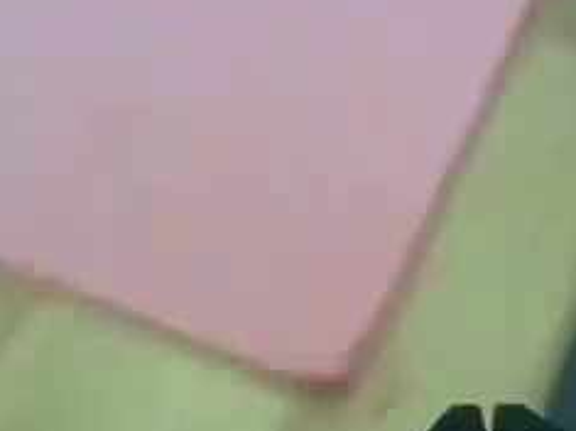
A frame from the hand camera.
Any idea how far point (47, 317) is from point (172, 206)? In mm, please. Looks like 43 millimetres.
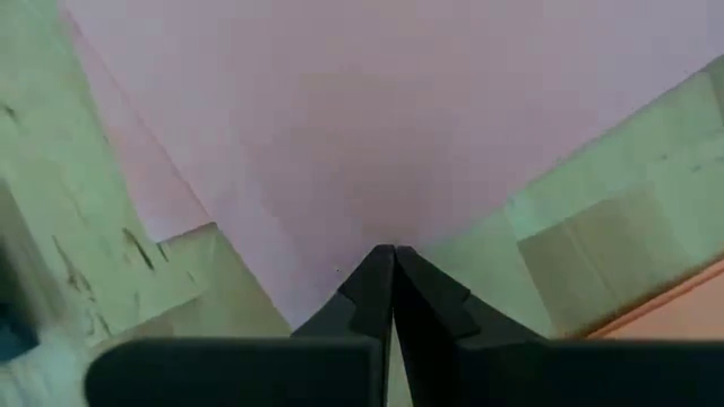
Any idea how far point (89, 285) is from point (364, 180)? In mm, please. Looks like 89 millimetres.
